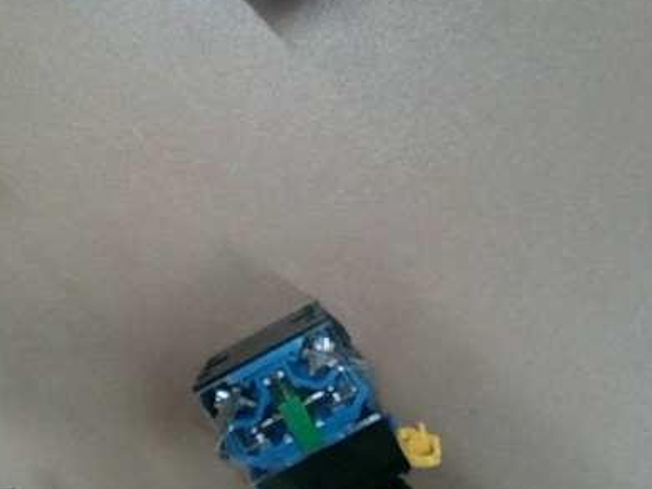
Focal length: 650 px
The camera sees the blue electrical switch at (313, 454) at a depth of 0.133 metres.
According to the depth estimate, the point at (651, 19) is 0.162 metres from the camera.
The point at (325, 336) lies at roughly 0.138 metres from the camera.
